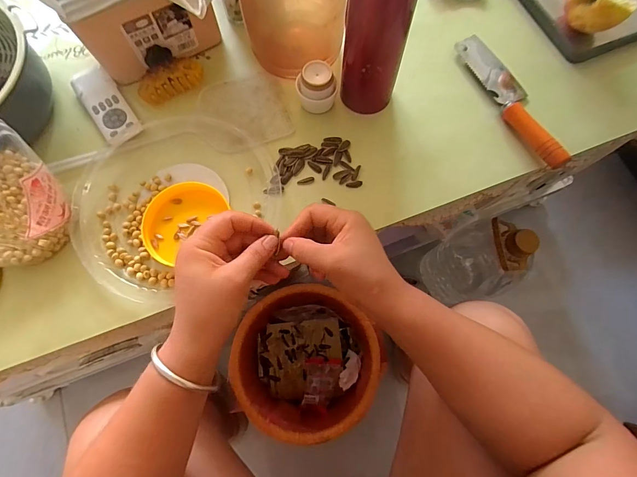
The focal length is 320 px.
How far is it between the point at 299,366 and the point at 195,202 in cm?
37.5

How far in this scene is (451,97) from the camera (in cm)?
43.0

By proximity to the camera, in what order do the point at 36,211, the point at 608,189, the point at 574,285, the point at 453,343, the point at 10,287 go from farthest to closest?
1. the point at 574,285
2. the point at 608,189
3. the point at 10,287
4. the point at 36,211
5. the point at 453,343

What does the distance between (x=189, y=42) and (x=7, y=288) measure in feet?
1.225

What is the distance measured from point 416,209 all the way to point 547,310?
4.575 feet

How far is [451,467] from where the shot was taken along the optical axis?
13.68 inches

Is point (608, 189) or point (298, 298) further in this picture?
point (608, 189)

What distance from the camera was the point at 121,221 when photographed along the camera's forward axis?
1.262 feet

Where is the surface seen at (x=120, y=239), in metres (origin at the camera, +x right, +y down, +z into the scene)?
(-0.231, 0.002, 0.375)

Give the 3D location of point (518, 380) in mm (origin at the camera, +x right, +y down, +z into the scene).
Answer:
(166, 118, 267)

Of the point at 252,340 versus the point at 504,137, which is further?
the point at 252,340

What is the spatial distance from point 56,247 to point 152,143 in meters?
0.162

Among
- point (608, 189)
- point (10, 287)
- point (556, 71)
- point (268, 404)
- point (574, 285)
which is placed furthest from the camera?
point (574, 285)

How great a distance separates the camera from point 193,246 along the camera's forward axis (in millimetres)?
269

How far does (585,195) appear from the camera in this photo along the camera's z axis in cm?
115.9

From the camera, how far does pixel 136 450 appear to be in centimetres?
25.1

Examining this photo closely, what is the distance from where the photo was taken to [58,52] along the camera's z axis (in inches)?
18.32

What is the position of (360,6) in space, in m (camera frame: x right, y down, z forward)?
(0.041, -0.225, 0.313)

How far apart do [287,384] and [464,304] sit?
1.203ft

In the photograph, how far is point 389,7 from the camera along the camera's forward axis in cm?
30.0

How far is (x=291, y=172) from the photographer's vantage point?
1.311 feet

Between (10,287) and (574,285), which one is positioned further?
(574,285)

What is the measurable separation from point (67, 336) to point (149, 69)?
0.335 meters
